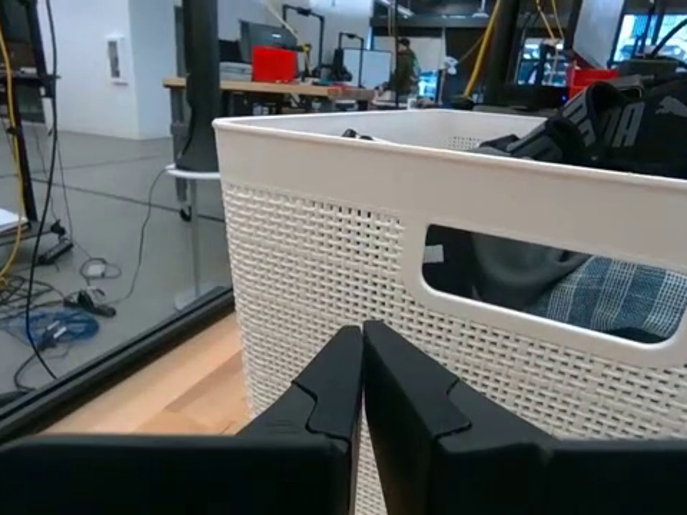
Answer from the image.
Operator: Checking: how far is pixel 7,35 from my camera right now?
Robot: approximately 2.158 m
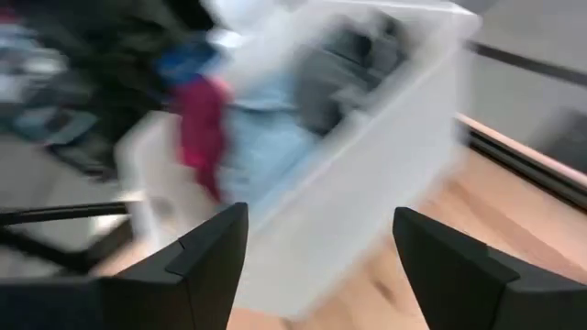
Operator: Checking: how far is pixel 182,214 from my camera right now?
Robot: approximately 0.388 m
